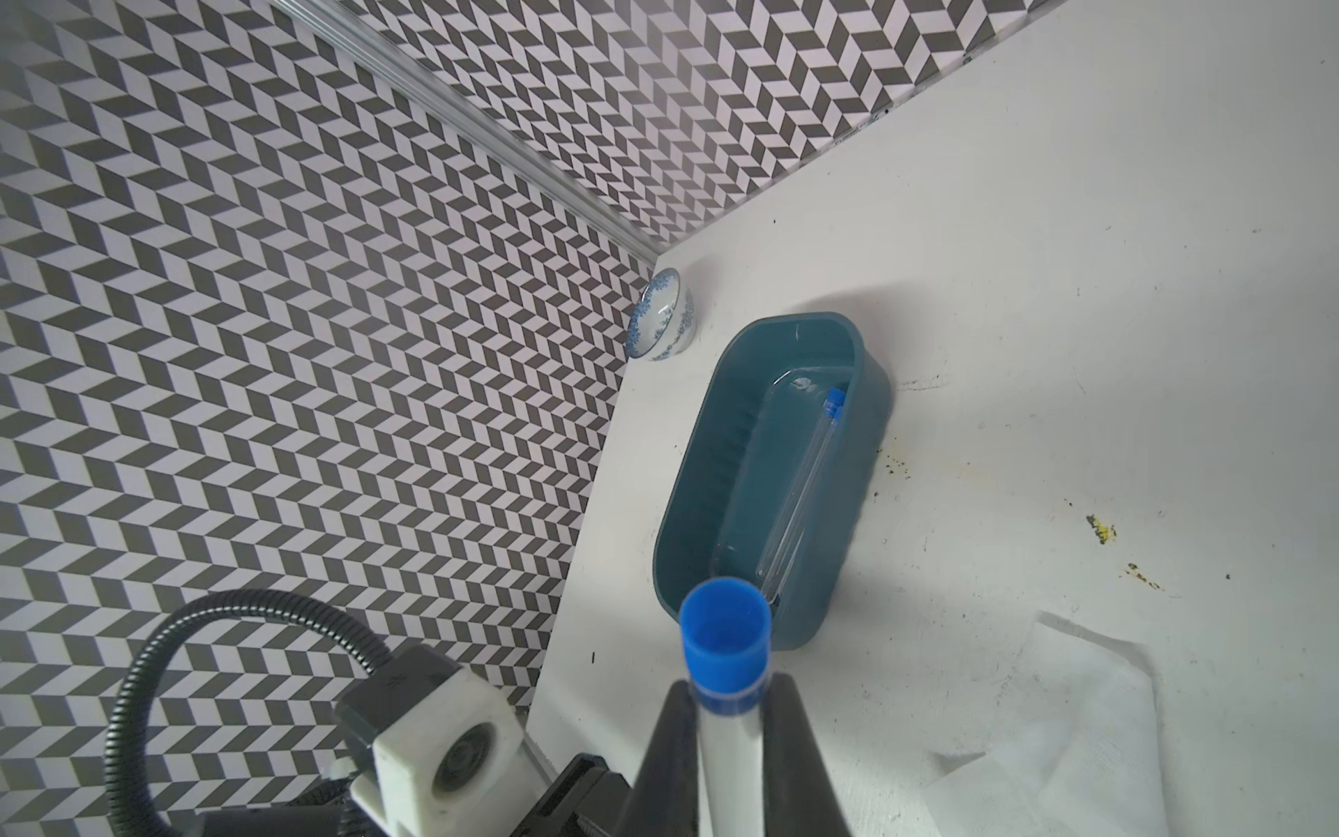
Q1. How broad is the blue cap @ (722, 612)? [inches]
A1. Approximately 0.6 inches.

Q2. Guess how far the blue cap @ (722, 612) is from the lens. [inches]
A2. Approximately 3.0 inches.

